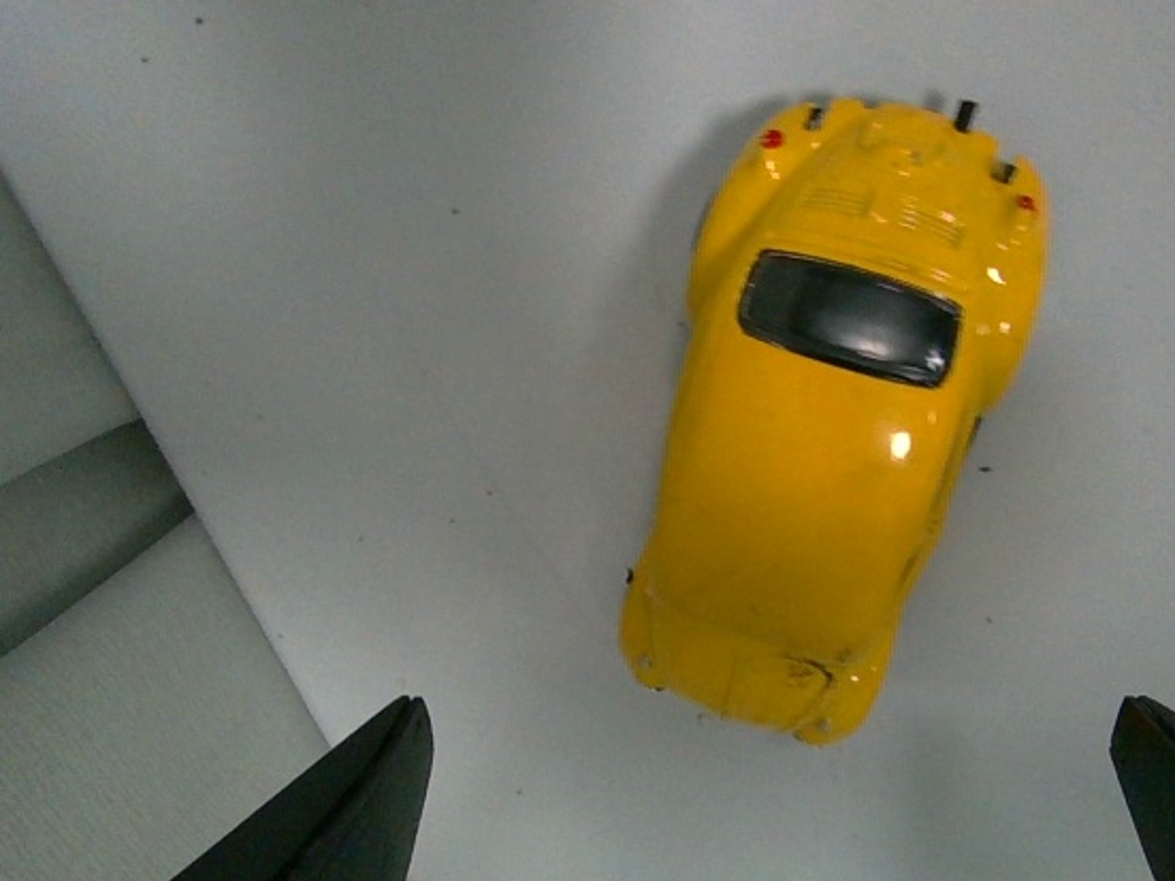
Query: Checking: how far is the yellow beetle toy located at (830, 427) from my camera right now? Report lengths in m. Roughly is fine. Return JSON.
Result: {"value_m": 0.10}
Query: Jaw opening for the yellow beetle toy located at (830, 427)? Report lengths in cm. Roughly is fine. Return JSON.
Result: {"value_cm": 4}
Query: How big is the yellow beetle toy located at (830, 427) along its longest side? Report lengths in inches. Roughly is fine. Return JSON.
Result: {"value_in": 4}
